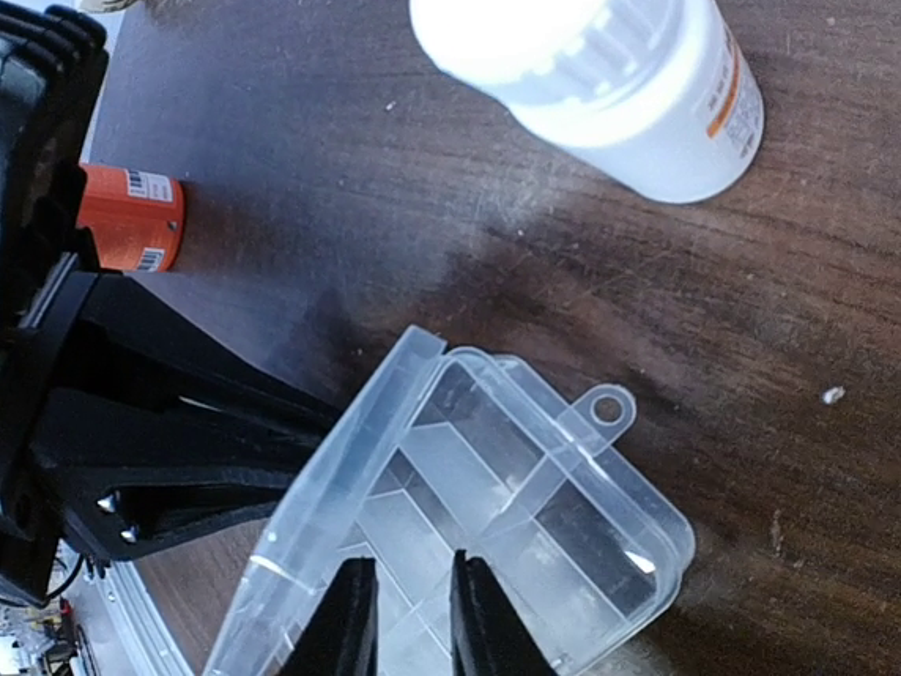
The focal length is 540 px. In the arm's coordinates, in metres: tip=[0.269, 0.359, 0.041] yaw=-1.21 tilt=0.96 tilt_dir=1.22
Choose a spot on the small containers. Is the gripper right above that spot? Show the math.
Small containers: at (523, 511)
Where the gripper would land: (490, 551)
Error right in the image: about 0.008 m
Error up in the image: about 0.011 m
Image right, in the arm's axes = (cos(yaw), sin(yaw)) = (cos(-1.21), sin(-1.21)) = (0.353, -0.936)
Image up, in the arm's axes = (-sin(yaw), cos(yaw)) = (0.936, 0.353)
Move = error right * image right + error up * image up = 0.008 * (0.353, -0.936) + 0.011 * (0.936, 0.353) = (0.013, -0.004) m
New position = tip + move = (0.269, 0.359) + (0.013, -0.004) = (0.282, 0.355) m
Distance to move = sqrt(0.013^2 + (-0.004)^2) = 0.014 m
Lined up (within 0.02 m)? 0.014 < 0.02, so yes
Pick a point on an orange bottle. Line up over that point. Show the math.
Orange bottle: at (129, 219)
Where the gripper would land: (490, 551)
Error right in the image: about -0.186 m
Error up in the image: about 0.115 m
Image right, in the arm's axes = (cos(yaw), sin(yaw)) = (cos(-1.21), sin(-1.21)) = (0.353, -0.936)
Image up, in the arm's axes = (-sin(yaw), cos(yaw)) = (0.936, 0.353)
Move = error right * image right + error up * image up = -0.186 * (0.353, -0.936) + 0.115 * (0.936, 0.353) = (0.042, 0.215) m
New position = tip + move = (0.269, 0.359) + (0.042, 0.215) = (0.311, 0.574) m
Distance to move = sqrt(0.042^2 + 0.215^2) = 0.219 m
Lined up already (within 0.02 m)? 0.219 >= 0.02, so no
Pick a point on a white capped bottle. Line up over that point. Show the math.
White capped bottle: at (586, 38)
Where the gripper would land: (490, 551)
Error right in the image: about 0.056 m
Error up in the image: about 0.070 m
Image right, in the arm's axes = (cos(yaw), sin(yaw)) = (cos(-1.21), sin(-1.21)) = (0.353, -0.936)
Image up, in the arm's axes = (-sin(yaw), cos(yaw)) = (0.936, 0.353)
Move = error right * image right + error up * image up = 0.056 * (0.353, -0.936) + 0.070 * (0.936, 0.353) = (0.085, -0.028) m
New position = tip + move = (0.269, 0.359) + (0.085, -0.028) = (0.354, 0.331) m
Distance to move = sqrt(0.085^2 + (-0.028)^2) = 0.089 m
Lined up already (within 0.02 m)? 0.089 >= 0.02, so no
